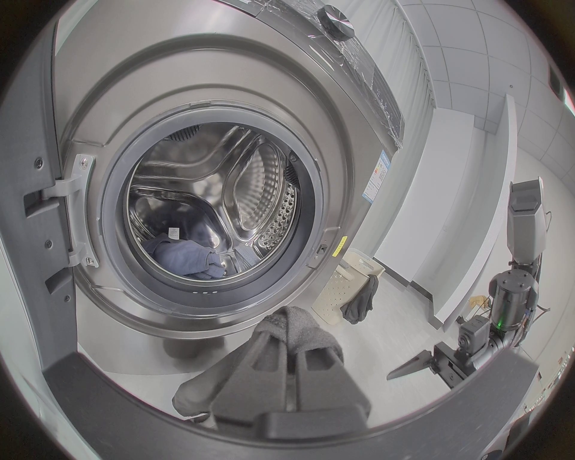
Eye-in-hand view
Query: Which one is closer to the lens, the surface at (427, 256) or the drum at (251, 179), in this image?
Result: drum at (251, 179)
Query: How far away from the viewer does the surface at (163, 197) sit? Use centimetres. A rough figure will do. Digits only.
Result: 36
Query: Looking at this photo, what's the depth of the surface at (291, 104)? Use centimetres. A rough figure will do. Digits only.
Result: 16
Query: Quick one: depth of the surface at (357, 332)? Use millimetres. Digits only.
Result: 753
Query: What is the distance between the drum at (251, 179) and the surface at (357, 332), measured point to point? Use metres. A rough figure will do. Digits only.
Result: 0.96
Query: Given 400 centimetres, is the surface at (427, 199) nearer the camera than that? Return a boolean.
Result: True
